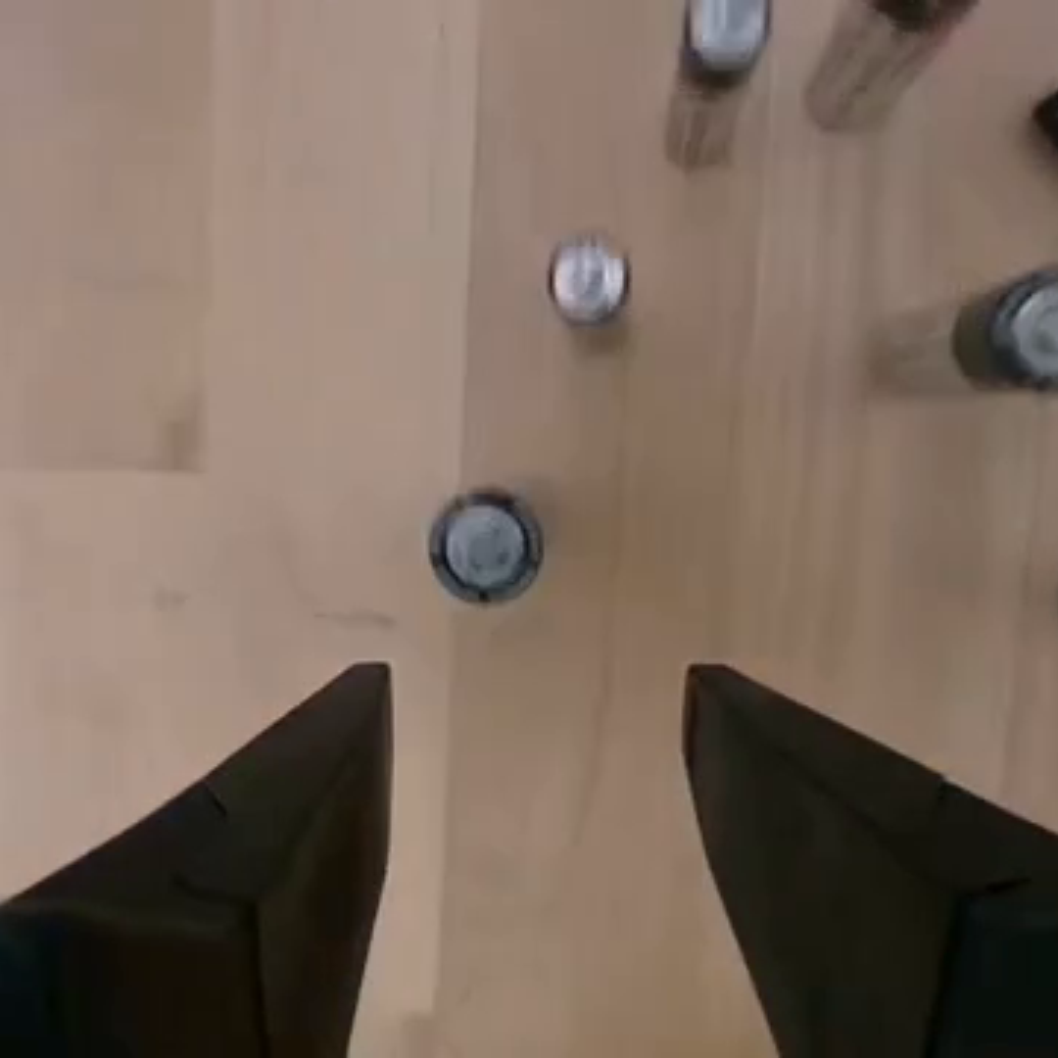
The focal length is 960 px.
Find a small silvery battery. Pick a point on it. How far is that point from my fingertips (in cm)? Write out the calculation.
Where the fingertips would meet: pixel (563, 705), depth ~ 11.0 cm
Small silvery battery: pixel (1027, 339), depth ~ 10.6 cm
Ahead = object depth - fingertip depth = 10.6 - 11.0 = -0.4 cm
Right of the fingertips ~ 5.2 cm
Down from the fingertips ~ -4.2 cm
Distance = sqrt(ahead**2 + right**2 + down**2) = sqrt((-0.4)**2 + 5.2**2 + (-4.2)**2) = 6.7 cm
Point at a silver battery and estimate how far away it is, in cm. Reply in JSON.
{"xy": [850, 101], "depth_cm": 14.2}
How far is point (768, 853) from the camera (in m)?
0.085
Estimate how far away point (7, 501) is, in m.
0.179
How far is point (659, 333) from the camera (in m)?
0.159
